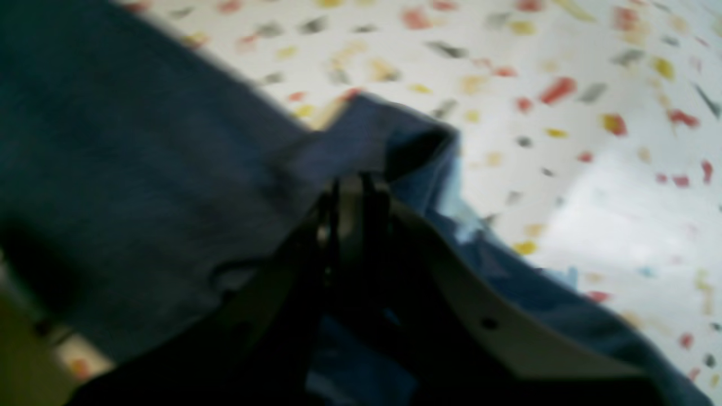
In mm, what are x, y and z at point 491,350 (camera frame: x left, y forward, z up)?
(-21, 50, -24)

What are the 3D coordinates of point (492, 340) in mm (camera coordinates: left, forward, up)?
(-22, 52, -23)

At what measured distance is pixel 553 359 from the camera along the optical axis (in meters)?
0.049

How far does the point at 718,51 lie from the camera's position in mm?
212

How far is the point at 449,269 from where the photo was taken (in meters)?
0.070

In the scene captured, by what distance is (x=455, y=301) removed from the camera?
0.202ft

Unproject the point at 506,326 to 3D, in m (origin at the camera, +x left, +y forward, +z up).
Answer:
(-0.026, 0.055, -0.022)

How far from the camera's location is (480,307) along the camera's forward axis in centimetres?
6.0

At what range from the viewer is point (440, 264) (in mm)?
72

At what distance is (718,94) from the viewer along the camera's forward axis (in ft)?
0.687

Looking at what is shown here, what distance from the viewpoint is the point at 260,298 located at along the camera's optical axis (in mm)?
64

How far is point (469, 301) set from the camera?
0.200 feet
